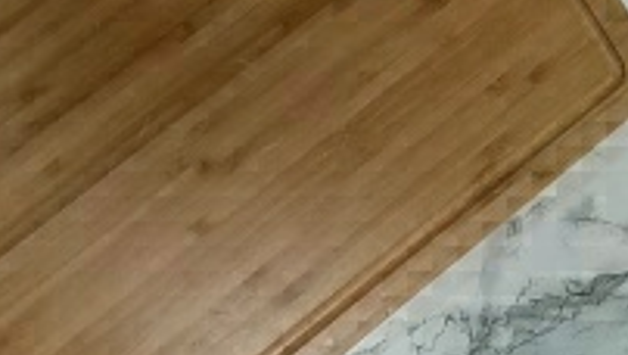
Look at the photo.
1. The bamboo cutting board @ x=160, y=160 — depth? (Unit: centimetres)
45.8
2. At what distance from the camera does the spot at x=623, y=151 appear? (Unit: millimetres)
500
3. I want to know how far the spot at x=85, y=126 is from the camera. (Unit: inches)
17.9
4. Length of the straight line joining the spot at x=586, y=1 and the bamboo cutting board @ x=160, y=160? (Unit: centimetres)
22.5
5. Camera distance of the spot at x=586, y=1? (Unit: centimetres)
49.1
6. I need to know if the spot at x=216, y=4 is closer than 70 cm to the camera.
Yes
